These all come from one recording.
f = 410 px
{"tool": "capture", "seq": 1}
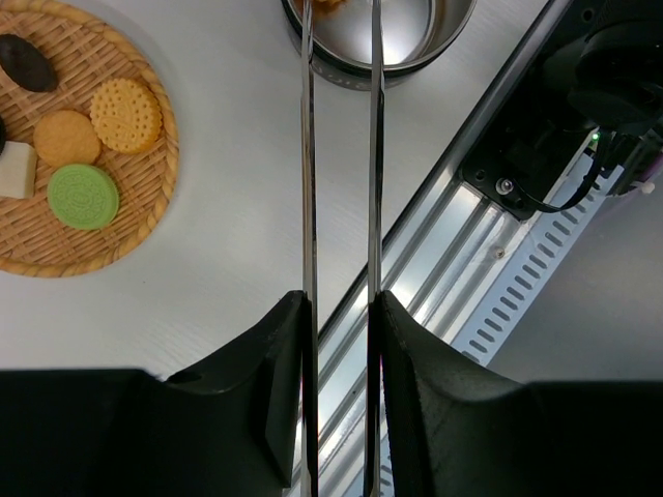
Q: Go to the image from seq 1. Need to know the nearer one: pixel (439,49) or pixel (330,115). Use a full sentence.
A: Checking pixel (439,49) against pixel (330,115), the one with less depth is pixel (439,49).
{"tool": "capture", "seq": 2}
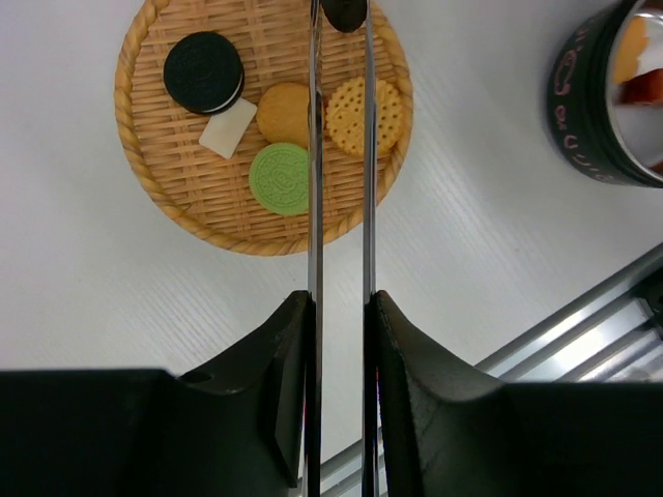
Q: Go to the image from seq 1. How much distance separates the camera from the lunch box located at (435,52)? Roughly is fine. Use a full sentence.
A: Along the camera's viewing axis, the lunch box located at (435,52) is 24 cm out.
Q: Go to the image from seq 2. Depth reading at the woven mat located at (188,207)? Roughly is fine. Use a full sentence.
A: Looking through the camera, the woven mat located at (188,207) is about 25 cm away.
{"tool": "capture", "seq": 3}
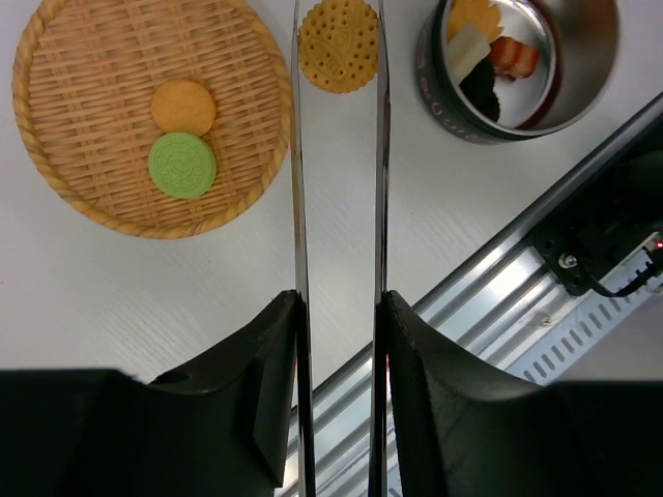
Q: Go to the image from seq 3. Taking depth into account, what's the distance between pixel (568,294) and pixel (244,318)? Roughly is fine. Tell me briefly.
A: Straight-line distance, pixel (568,294) to pixel (244,318): 27 cm.
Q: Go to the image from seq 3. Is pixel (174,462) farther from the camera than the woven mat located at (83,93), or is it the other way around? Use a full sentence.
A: From the camera's viewpoint, the farther of pixel (174,462) and the woven mat located at (83,93) is the woven mat located at (83,93).
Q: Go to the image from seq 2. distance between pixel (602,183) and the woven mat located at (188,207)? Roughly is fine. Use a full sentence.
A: Taking depth into account, pixel (602,183) and the woven mat located at (188,207) are 28 cm apart.
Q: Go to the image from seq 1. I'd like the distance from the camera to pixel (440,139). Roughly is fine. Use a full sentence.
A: The depth of pixel (440,139) is 31 cm.
